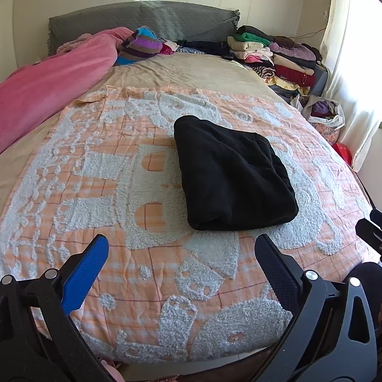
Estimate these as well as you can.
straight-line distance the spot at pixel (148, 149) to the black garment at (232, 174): 19.0 centimeters.
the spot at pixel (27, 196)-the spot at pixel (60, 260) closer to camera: The spot at pixel (60, 260).
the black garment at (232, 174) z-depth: 27.5 centimeters.
